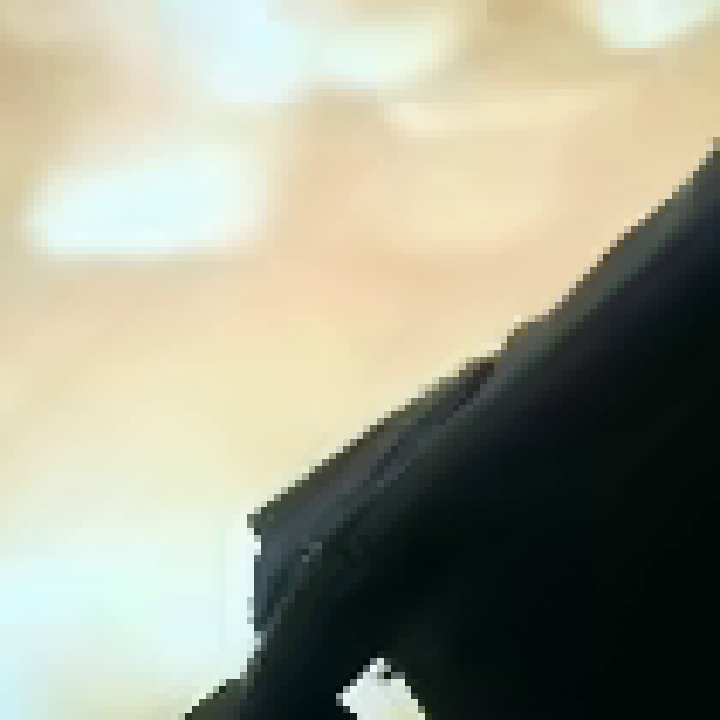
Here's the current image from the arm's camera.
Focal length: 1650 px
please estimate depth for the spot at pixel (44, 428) 33.4 cm
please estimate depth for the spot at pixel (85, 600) 33.2 cm
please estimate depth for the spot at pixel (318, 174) 33.1 cm
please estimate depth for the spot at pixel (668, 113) 32.4 cm
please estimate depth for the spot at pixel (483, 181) 32.8 cm
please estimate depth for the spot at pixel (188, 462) 33.1 cm
